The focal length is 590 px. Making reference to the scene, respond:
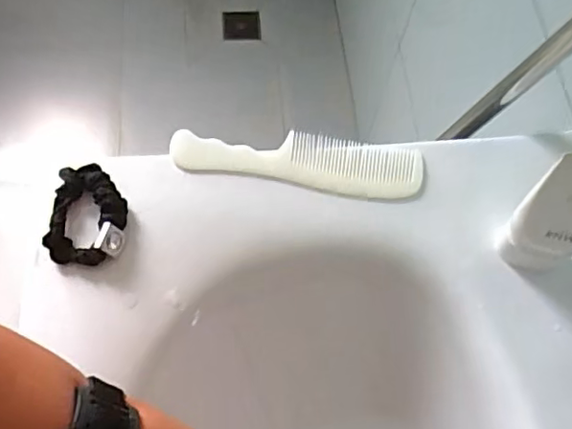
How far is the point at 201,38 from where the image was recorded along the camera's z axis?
174.8 cm

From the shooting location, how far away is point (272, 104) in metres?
1.769

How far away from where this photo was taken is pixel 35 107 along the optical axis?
195.0cm

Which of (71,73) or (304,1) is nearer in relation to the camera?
(304,1)

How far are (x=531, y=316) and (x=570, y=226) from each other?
9.9cm

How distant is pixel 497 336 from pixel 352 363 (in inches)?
5.17

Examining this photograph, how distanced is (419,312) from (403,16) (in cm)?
116.8

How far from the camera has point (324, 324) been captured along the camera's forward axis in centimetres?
54.3

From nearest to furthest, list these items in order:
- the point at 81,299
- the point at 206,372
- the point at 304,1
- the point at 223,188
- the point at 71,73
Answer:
the point at 81,299, the point at 223,188, the point at 206,372, the point at 304,1, the point at 71,73

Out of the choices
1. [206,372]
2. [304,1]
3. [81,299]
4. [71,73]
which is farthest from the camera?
[71,73]

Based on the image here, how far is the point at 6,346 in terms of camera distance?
0.283m

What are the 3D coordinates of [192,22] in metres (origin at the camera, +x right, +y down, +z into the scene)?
(-0.281, -0.573, 1.749)

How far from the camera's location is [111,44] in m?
1.858

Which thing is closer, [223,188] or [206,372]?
[223,188]

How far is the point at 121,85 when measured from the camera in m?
1.920

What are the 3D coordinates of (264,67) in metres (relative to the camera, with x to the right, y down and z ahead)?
(-0.062, -0.430, 1.716)

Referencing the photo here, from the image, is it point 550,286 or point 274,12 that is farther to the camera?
point 274,12

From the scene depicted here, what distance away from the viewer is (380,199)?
50.2 centimetres

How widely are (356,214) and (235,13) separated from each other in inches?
52.61

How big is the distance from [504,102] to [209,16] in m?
1.325

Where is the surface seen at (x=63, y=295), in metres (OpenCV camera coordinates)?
(-0.170, 0.062, 0.447)

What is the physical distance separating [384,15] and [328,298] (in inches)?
46.97

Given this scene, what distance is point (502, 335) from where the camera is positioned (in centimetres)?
49.3
